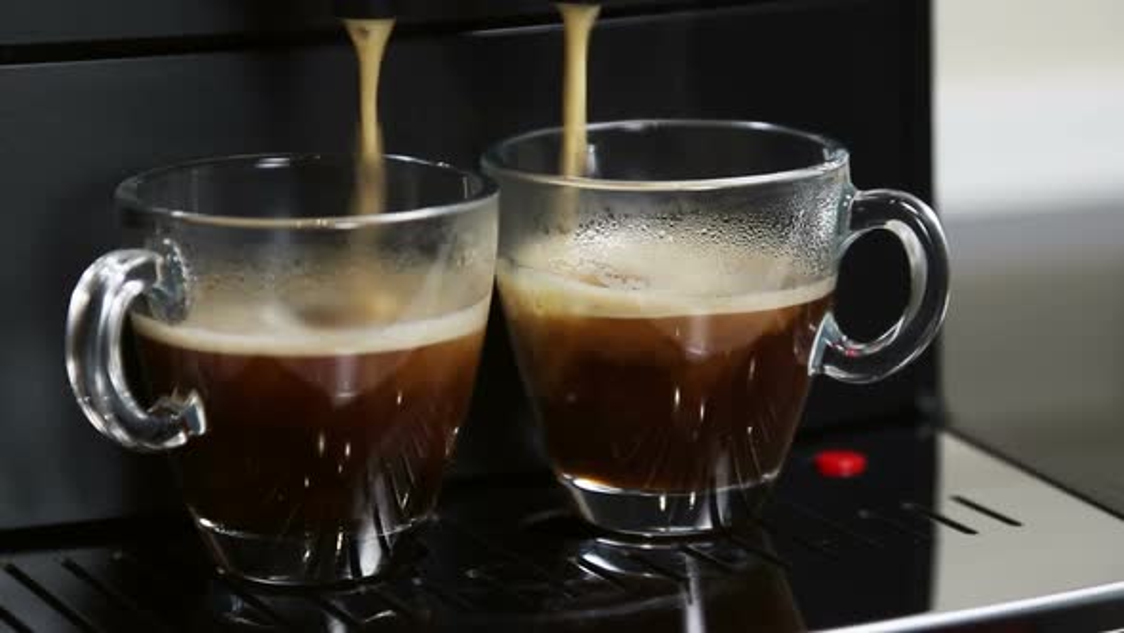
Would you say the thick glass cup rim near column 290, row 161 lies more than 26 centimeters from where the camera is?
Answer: yes
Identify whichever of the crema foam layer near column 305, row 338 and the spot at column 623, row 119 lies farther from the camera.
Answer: The spot at column 623, row 119 is further away.
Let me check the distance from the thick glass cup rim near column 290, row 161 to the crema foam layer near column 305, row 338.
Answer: Roughly 5.8 centimeters in a straight line.
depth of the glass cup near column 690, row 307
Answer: 62.5 centimeters or so.
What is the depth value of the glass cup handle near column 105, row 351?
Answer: The glass cup handle near column 105, row 351 sits about 59.3 centimeters away.
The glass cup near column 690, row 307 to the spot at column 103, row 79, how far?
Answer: approx 13.3 centimeters
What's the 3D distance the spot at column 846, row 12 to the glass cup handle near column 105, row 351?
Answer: The distance is about 20.8 centimeters.
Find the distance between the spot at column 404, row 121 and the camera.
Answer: The camera is 66.6 centimeters from the spot at column 404, row 121.
